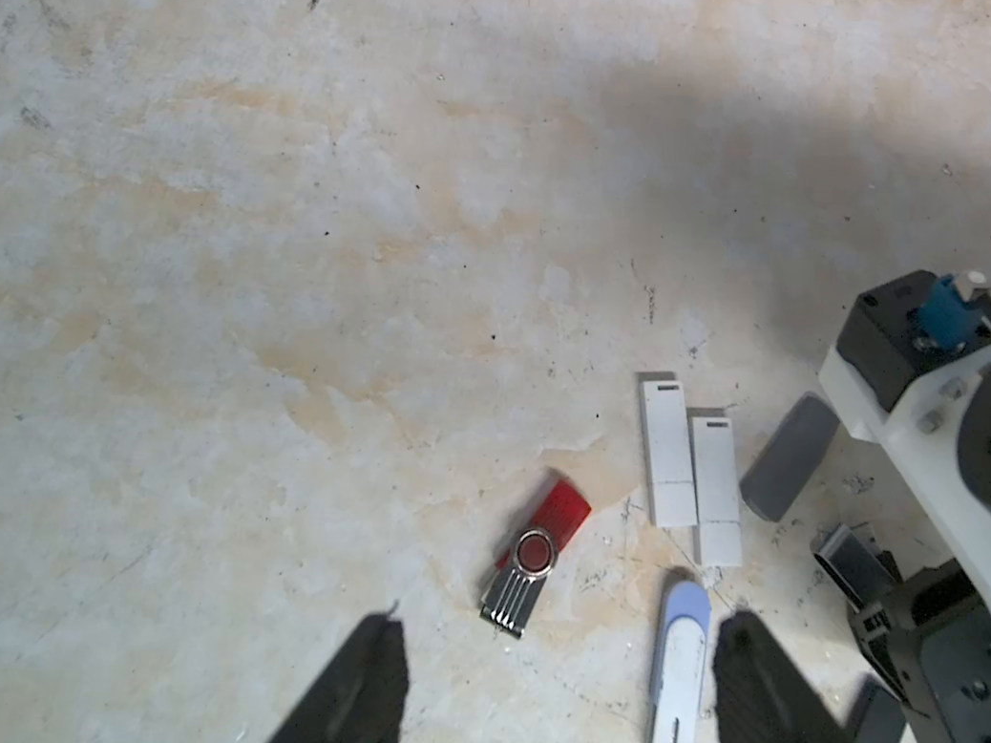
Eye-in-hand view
Seen from the wrist camera, the red swivel drive at 537,558 is offset from the fingertips by 1.3 centimeters left.
The picture puts the red swivel drive at 537,558 at a depth of 24.2 centimeters.
